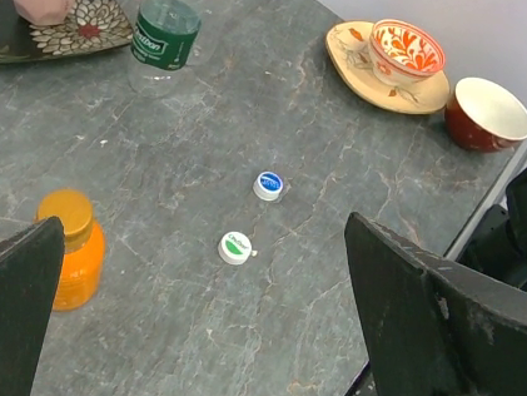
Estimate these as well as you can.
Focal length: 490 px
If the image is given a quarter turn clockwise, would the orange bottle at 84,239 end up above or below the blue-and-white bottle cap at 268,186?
above
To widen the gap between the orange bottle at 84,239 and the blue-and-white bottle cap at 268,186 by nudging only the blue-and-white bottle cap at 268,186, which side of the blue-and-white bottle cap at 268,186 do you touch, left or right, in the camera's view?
left
